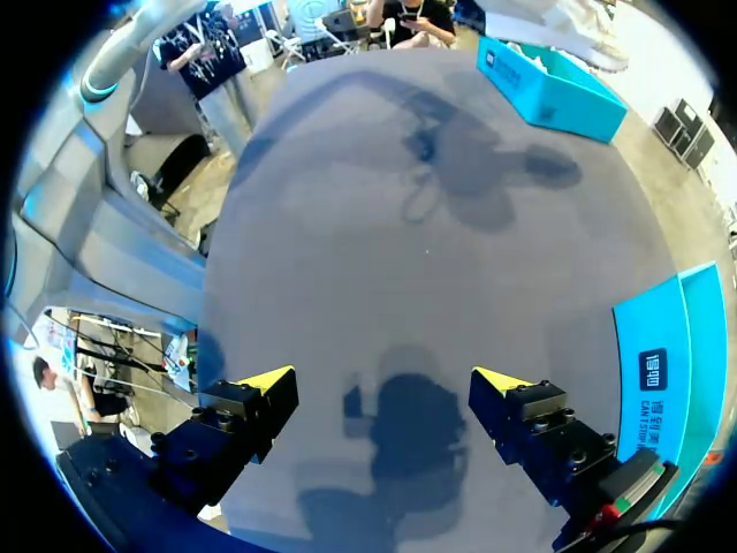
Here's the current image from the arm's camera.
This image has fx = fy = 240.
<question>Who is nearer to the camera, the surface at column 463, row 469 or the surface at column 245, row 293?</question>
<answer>the surface at column 463, row 469</answer>
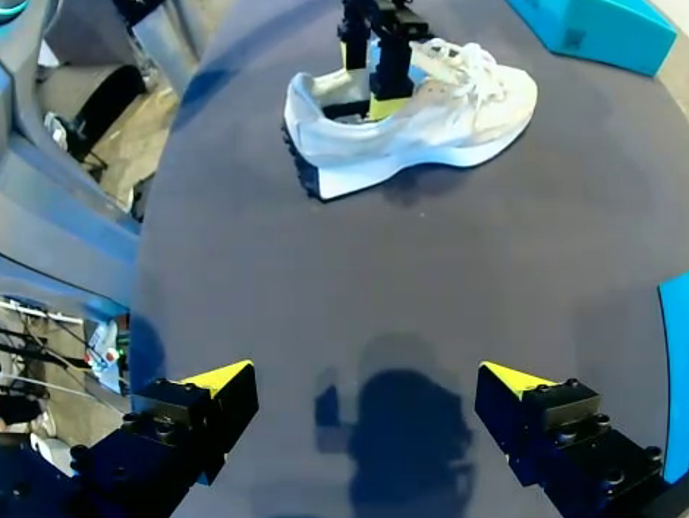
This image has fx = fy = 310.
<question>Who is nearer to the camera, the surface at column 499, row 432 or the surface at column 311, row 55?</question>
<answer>the surface at column 499, row 432</answer>
